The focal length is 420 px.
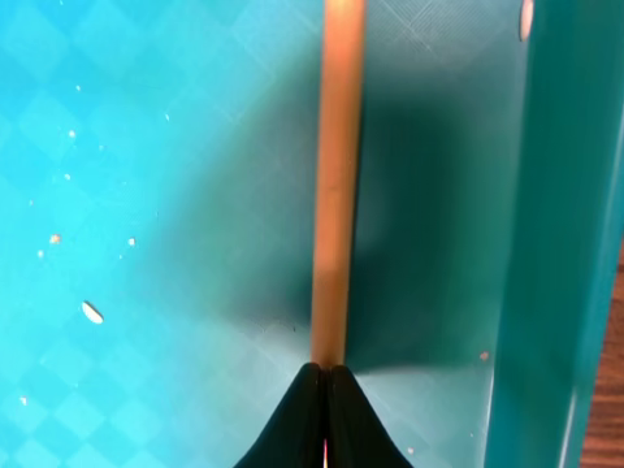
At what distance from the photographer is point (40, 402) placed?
121 millimetres

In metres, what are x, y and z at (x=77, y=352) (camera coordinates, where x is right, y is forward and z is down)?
(-0.062, 0.114, 0.032)

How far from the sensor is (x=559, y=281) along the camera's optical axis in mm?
75

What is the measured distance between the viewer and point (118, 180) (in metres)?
0.098

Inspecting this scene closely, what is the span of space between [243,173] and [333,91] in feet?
0.085

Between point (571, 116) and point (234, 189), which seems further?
point (234, 189)

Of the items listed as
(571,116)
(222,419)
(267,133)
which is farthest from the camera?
(222,419)

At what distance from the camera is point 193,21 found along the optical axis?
8.6 centimetres

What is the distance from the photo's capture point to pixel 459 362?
9.7 cm

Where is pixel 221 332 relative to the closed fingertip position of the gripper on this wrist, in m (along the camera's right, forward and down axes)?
(-0.025, 0.010, -0.010)

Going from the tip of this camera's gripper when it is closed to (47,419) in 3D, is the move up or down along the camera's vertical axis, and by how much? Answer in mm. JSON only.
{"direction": "down", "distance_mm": 19}

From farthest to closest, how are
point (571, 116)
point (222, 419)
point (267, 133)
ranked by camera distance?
point (222, 419) → point (267, 133) → point (571, 116)

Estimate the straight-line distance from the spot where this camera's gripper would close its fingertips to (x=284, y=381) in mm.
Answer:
15

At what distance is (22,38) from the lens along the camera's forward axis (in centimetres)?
9.2

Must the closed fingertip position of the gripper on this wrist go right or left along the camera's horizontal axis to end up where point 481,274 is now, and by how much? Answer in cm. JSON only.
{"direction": "right", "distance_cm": 3.5}

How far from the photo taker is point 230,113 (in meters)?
0.090

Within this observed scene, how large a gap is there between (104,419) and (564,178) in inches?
5.05

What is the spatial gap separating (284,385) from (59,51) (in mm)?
92

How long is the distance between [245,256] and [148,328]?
0.033 metres

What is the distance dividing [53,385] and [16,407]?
0.053 feet

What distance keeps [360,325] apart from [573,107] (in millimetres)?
61

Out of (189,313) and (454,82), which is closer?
(454,82)

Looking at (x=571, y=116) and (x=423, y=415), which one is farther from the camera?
(x=423, y=415)

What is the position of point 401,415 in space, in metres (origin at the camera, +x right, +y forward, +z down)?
(0.022, 0.104, 0.045)

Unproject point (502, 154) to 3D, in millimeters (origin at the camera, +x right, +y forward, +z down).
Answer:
(38, 83, -16)

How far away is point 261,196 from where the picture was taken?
9.4cm

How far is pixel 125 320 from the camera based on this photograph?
0.356 ft
